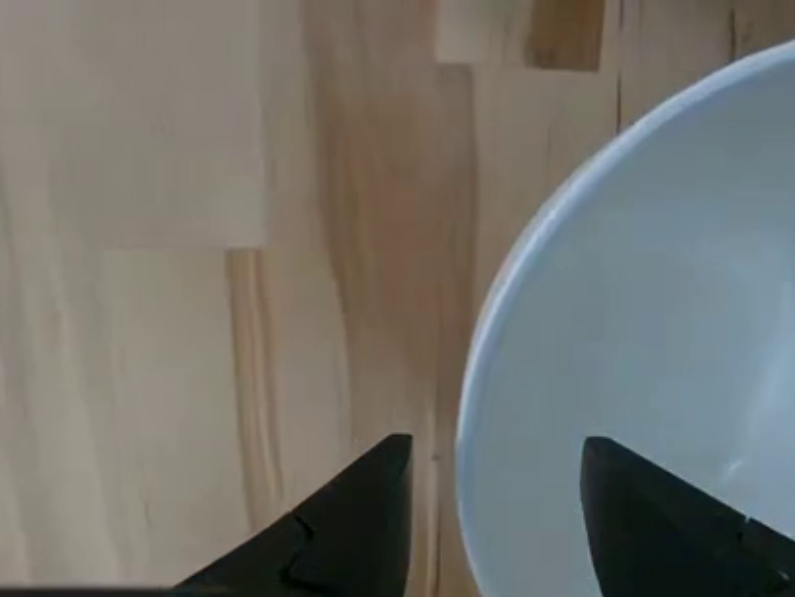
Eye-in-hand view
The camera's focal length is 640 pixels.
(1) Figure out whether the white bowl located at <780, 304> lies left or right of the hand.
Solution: right
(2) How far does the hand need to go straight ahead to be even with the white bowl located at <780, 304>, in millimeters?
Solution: 68
